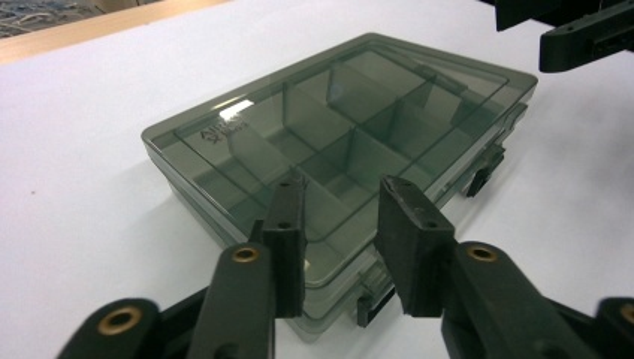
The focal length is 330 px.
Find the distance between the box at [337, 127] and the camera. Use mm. It's about 204 millimeters away.
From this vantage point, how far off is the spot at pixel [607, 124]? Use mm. 296 millimeters from the camera.
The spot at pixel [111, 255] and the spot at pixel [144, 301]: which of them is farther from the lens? The more distant is the spot at pixel [111, 255].
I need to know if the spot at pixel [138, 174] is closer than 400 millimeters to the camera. yes
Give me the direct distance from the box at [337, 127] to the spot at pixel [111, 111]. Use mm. Somewhere around 177 millimeters.
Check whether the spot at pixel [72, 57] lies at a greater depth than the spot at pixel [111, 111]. yes
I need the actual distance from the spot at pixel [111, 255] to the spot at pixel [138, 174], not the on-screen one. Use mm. My estimate is 58 millimeters.
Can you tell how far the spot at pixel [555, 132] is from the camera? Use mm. Estimated at 282 millimeters.
